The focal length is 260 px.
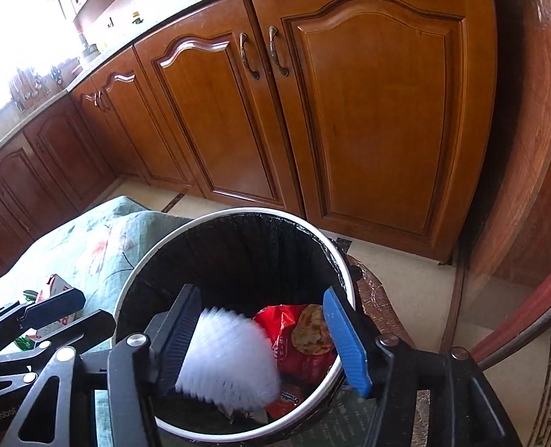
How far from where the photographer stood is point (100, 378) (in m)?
0.059

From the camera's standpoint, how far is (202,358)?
154mm

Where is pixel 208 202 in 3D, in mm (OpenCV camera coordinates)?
(-271, -86, 1038)

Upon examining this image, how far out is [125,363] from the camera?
58 mm

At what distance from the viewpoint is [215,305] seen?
0.275 meters

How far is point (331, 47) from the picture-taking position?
37.9 cm

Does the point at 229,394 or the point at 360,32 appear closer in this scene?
the point at 229,394

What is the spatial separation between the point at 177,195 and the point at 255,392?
1.116 metres

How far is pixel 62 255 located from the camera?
1.005 feet

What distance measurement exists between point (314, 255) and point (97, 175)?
1.598 m

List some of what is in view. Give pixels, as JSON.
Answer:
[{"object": "white foam net", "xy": [229, 359]}]

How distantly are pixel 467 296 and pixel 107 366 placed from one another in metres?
0.692

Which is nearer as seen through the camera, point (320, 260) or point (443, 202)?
point (320, 260)

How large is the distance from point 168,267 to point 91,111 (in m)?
1.281

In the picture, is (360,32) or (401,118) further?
(401,118)

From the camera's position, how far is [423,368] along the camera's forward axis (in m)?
0.067

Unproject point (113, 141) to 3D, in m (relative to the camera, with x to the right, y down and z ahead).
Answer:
(-0.814, -0.421, 1.083)

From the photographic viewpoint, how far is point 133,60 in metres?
0.606
